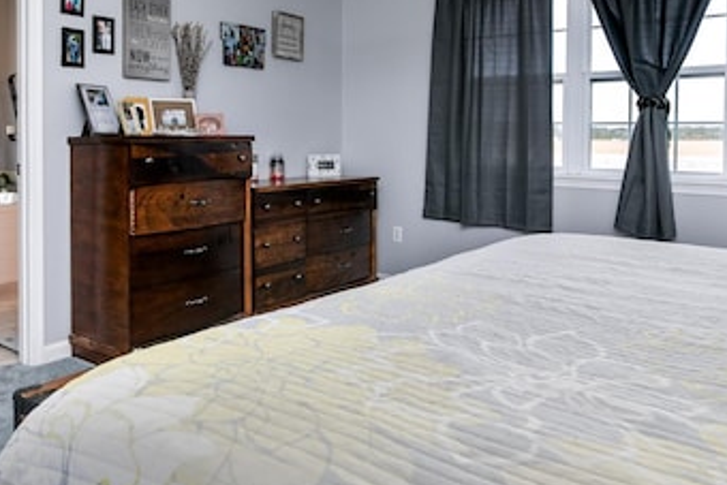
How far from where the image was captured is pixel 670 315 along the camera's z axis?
1627mm

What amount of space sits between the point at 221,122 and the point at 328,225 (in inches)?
38.6

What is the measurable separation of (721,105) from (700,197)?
0.53 m

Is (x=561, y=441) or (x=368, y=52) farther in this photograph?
(x=368, y=52)

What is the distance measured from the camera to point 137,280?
306cm

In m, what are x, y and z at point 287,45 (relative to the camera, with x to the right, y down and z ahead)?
(-0.56, -1.43, 4.71)

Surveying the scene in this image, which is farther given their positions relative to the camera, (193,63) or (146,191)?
(193,63)

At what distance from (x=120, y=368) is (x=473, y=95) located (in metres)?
3.98

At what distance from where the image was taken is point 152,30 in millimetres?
3618

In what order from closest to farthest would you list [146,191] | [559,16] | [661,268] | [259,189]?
[661,268] → [146,191] → [259,189] → [559,16]

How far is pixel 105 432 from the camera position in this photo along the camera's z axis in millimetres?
898

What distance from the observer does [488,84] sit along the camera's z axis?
4641 millimetres

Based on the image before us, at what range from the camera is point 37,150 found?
10.0 ft

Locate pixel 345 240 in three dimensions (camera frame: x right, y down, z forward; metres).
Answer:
(-0.15, -0.02, 4.62)

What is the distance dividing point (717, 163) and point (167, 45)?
3.24m

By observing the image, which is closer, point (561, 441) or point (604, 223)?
point (561, 441)

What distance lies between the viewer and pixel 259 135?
4552 millimetres

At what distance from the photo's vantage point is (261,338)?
1244 millimetres

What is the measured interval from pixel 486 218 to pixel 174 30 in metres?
2.43

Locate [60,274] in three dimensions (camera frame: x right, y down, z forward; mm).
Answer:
(-1570, 171, 3227)

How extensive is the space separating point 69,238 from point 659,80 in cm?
344

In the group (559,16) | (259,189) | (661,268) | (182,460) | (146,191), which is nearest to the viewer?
(182,460)

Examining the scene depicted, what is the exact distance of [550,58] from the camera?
175 inches
